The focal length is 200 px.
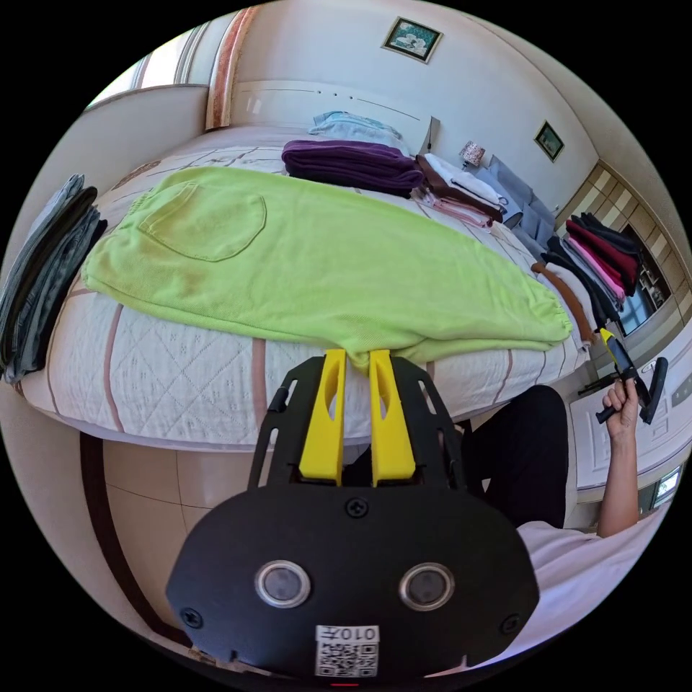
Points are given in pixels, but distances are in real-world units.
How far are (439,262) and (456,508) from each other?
0.37m

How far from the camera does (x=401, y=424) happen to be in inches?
3.03

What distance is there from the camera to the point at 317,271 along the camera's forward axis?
0.760 ft

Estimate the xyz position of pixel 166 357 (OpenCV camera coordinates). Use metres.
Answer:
(-0.189, 0.005, 0.158)

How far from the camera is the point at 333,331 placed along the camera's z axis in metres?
0.21

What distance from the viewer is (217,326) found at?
17.8 cm

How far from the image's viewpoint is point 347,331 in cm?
21.1

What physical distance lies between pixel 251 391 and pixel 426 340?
21.1 centimetres

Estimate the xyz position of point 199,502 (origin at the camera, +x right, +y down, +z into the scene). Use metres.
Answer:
(-0.544, 0.544, 0.485)

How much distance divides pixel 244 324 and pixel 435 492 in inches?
8.02

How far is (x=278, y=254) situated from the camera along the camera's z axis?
0.23m

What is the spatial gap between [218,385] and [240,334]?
5.6 centimetres

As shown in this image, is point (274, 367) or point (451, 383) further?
point (451, 383)

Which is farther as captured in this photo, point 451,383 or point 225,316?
point 451,383

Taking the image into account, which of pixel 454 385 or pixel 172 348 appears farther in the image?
pixel 454 385

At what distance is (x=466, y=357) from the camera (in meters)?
0.27

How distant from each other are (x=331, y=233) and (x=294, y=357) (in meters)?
0.19

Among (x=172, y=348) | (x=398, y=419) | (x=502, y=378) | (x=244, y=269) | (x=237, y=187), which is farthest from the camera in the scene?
(x=502, y=378)

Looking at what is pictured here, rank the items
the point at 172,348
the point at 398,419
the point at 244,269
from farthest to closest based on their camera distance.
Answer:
the point at 244,269 > the point at 172,348 > the point at 398,419

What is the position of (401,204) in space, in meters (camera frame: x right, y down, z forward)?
(0.147, -0.412, 0.460)

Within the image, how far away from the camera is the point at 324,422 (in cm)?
7.8

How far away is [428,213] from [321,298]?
513 millimetres

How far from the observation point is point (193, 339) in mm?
171
